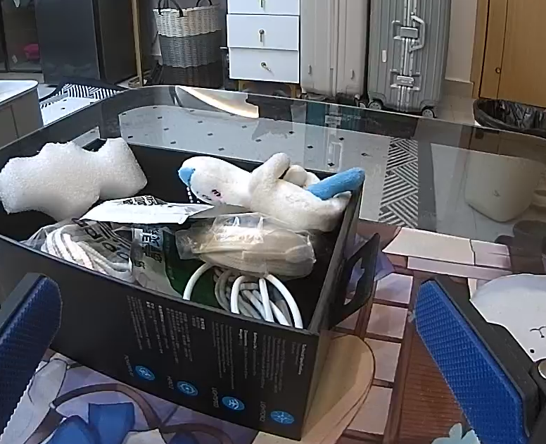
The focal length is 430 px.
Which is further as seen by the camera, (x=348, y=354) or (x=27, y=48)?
(x=27, y=48)

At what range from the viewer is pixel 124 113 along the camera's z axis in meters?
0.592

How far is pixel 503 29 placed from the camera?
1.880m

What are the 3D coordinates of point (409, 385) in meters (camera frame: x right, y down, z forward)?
(0.070, 0.085, 0.203)

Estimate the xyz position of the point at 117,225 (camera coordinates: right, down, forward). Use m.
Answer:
(-0.077, 0.003, 0.205)

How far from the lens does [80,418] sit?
17.7 cm

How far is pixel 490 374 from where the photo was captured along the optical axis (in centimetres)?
7.2

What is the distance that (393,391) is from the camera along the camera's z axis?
20.1cm

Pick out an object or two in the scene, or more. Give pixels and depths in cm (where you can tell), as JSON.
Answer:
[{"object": "black box", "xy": [219, 348], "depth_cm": 15.4}, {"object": "white plush toy", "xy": [275, 189], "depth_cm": 20.7}, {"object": "glass table", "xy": [500, 151]}]

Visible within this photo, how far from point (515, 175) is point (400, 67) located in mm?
1438

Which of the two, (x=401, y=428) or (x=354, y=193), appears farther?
(x=354, y=193)

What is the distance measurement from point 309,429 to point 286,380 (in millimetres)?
49

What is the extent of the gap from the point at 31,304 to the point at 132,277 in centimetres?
10.2

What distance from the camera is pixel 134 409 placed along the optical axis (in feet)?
0.611

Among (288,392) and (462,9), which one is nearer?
(288,392)

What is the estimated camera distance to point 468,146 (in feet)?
1.578

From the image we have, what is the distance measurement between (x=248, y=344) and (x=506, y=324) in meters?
0.175

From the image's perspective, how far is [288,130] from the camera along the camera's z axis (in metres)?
0.522
